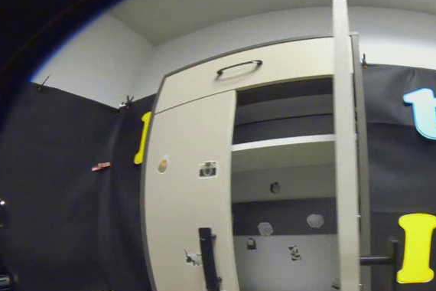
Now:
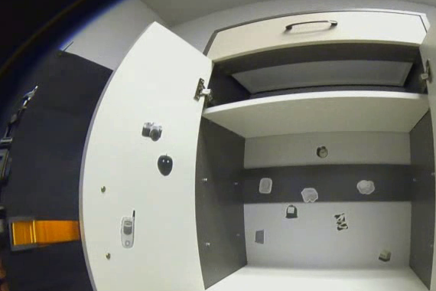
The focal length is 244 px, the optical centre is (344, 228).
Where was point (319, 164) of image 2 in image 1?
[274, 199]
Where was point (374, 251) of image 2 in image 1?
[327, 280]
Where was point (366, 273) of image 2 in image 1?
out of view
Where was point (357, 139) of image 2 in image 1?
[307, 174]
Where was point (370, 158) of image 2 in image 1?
[320, 192]
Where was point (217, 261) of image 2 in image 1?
hidden
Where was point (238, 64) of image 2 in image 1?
hidden
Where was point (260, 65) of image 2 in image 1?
hidden
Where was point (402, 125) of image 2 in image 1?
hidden
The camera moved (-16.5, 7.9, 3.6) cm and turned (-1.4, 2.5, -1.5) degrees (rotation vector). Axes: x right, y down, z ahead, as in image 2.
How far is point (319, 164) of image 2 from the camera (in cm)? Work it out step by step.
Same point in image 1: (274, 199)
Lens distortion: too large to triangulate
Depth by eye ≈ 63.5 cm
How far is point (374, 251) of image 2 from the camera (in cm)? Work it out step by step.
Same point in image 1: (327, 280)
Lens distortion: too large to triangulate
Depth by eye ≈ 65.2 cm
